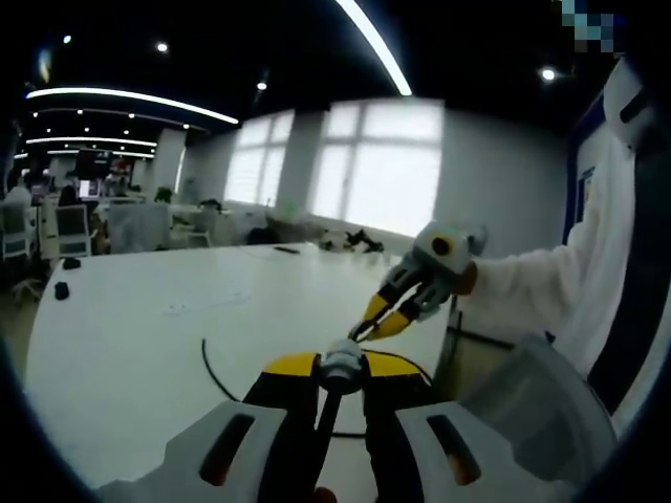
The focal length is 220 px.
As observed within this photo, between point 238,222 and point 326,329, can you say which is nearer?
point 326,329

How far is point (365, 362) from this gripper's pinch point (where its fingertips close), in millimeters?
20

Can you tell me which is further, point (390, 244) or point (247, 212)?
point (247, 212)

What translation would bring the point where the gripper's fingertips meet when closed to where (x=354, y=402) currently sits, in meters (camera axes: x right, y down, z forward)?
(0.025, 0.205, 0.209)

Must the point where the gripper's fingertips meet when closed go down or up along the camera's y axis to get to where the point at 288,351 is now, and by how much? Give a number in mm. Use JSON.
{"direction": "down", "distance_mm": 156}

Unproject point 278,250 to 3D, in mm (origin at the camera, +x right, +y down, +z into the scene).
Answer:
(-378, -14, 1359)

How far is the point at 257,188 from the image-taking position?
3.447 m

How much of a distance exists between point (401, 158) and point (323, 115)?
1358 mm

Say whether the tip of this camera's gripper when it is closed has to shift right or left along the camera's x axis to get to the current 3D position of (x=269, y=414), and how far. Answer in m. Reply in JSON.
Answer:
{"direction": "left", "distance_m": 0.024}

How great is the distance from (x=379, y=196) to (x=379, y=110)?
3.800ft

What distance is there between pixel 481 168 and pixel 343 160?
1.690m

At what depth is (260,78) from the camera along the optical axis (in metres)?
2.430

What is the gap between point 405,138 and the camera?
7.431 feet

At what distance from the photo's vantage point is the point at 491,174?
182.4 centimetres

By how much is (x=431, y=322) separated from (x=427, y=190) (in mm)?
1881

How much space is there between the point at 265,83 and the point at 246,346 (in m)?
3.002

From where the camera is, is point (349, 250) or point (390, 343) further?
point (349, 250)

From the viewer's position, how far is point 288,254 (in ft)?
4.333

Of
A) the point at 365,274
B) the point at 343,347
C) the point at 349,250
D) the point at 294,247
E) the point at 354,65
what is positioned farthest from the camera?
the point at 354,65

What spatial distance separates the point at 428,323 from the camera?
70.6 cm

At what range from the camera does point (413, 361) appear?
47.5cm

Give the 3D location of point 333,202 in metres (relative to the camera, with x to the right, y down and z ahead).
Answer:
(-0.059, -0.647, 2.800)

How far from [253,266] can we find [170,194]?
293.8 cm

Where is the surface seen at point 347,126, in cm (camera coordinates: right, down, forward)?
(11.9, -168.1, 259.8)

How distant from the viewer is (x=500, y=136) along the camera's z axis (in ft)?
5.526

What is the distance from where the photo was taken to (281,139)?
10.306 feet

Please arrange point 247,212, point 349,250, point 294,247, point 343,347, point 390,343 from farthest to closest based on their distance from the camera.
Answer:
point 247,212 → point 349,250 → point 294,247 → point 390,343 → point 343,347
